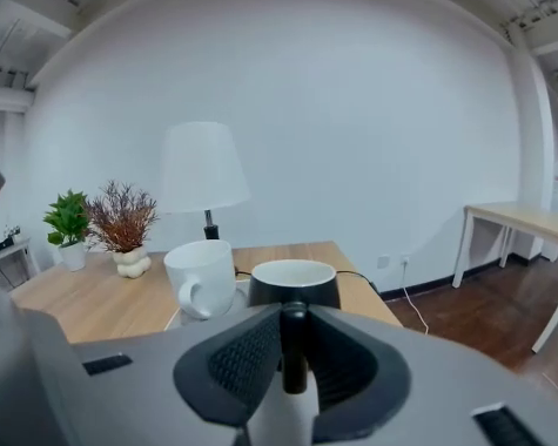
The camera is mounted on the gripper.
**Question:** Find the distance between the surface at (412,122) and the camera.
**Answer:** About 85.3 cm.

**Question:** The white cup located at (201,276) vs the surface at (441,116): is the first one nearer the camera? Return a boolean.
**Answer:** True

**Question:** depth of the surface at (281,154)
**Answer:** About 95.6 cm.

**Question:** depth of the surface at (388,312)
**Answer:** About 26.6 cm.

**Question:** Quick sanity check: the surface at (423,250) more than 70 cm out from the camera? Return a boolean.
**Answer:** True

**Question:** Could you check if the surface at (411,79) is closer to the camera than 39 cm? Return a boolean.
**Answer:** False

